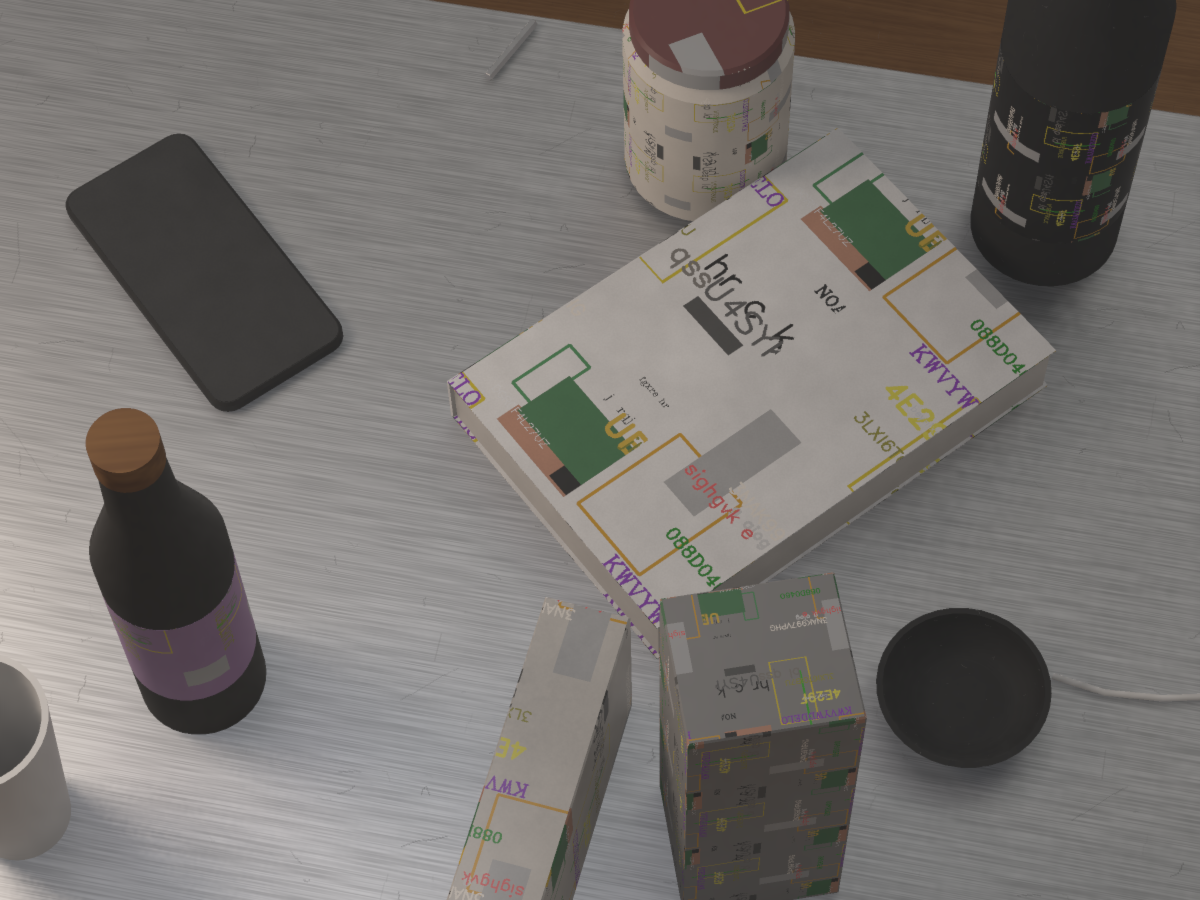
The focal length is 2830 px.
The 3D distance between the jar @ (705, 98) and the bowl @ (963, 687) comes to 0.31 metres.
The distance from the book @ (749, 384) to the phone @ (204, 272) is 0.29 metres.
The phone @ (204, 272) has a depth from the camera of 1.44 metres.
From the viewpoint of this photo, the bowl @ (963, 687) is 1.33 metres away.
